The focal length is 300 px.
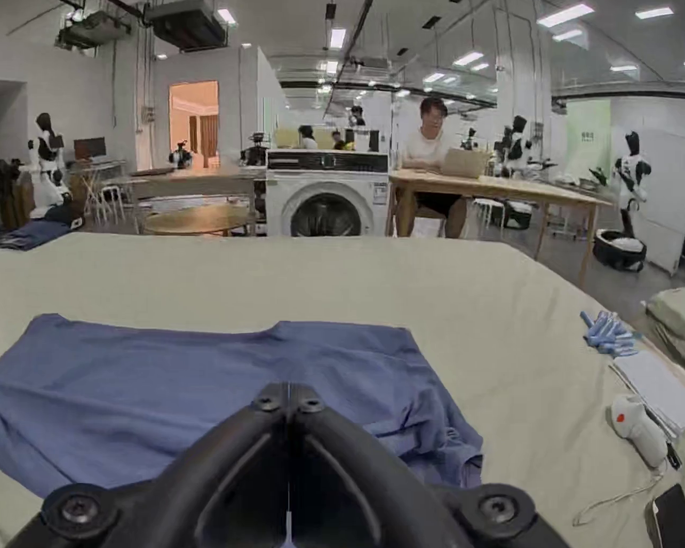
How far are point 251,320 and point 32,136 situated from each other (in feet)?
17.532

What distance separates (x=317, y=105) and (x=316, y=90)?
460 millimetres

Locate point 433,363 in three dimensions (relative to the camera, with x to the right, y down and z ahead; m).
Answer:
(0.136, 0.130, 0.425)

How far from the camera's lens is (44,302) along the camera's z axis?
41.9 cm

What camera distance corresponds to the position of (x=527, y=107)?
504.9cm

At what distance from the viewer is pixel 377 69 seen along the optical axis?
23.945ft

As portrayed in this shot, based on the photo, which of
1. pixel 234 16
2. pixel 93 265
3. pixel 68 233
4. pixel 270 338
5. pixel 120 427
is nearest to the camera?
pixel 120 427

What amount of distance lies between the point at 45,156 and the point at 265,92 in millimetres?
5002

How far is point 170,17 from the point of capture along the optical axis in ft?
10.550

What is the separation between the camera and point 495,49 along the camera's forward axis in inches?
209.86

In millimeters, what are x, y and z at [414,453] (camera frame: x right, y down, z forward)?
(77, 176, 266)

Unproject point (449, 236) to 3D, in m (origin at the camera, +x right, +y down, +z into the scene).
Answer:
(0.836, -0.274, 2.258)

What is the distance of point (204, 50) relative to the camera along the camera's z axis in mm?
4628

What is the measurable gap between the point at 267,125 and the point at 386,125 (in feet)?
10.898

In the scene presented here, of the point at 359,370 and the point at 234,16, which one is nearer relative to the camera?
the point at 359,370

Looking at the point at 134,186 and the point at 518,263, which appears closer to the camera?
the point at 518,263

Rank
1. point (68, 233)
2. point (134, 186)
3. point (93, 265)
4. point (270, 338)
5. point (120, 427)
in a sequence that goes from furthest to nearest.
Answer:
point (134, 186), point (68, 233), point (93, 265), point (270, 338), point (120, 427)

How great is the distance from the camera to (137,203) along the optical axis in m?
1.524

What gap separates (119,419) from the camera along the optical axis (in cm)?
24.9

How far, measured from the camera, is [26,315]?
1.194ft

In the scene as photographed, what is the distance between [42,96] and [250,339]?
18.818ft

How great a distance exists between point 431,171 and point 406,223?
1.780 ft

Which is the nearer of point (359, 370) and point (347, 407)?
point (347, 407)
